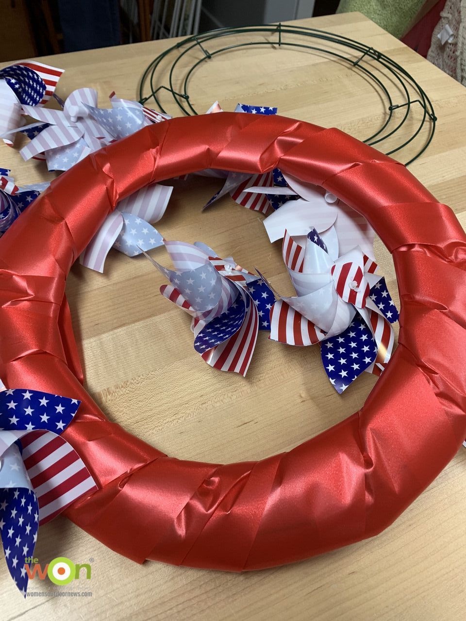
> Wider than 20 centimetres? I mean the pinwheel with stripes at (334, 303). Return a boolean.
false
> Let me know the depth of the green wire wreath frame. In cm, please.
It's 94 centimetres away.
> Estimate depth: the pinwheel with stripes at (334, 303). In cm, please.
61 centimetres, roughly.
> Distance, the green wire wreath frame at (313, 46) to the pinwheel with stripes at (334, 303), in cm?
My estimate is 45 centimetres.
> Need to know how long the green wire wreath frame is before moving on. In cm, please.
Around 31 centimetres, longest side.
